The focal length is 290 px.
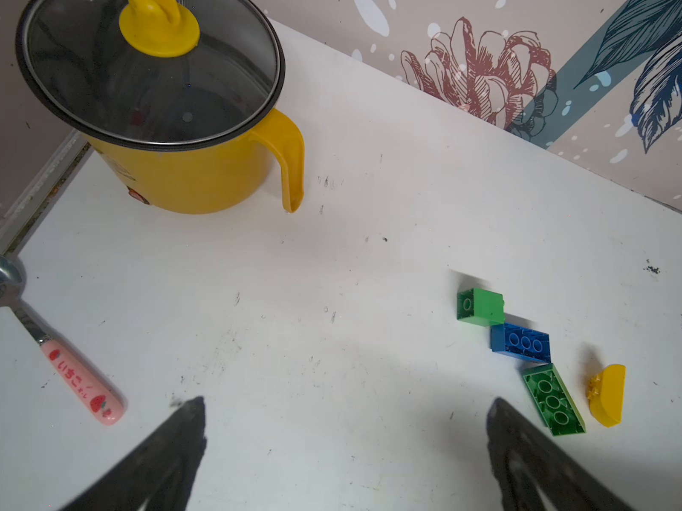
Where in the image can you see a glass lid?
[184, 98]

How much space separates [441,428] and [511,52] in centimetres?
47.4

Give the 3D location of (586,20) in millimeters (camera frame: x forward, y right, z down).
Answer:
(355, 312, -280)

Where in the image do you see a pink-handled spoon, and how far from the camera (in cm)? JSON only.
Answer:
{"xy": [79, 384], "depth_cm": 22.7}

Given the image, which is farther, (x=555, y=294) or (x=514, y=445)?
(x=555, y=294)

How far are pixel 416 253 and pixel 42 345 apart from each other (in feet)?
1.178

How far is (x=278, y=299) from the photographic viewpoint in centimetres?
29.6

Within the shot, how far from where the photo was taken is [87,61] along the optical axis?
18.8 centimetres

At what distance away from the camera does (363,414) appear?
283 mm

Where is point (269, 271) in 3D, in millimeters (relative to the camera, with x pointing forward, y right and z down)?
(302, -75, 15)

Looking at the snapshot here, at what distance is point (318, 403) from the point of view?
0.276 m

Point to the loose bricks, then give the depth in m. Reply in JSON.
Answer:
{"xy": [521, 343], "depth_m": 0.328}

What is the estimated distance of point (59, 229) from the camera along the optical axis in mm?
266

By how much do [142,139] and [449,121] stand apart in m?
0.414

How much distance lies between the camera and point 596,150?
493mm

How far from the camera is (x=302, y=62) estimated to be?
1.326ft

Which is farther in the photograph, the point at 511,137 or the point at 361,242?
the point at 511,137

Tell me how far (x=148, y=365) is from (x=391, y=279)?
249 mm

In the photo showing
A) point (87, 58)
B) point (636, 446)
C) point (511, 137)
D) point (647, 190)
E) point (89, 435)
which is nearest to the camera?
point (87, 58)

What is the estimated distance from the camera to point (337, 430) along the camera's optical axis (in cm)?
27.3
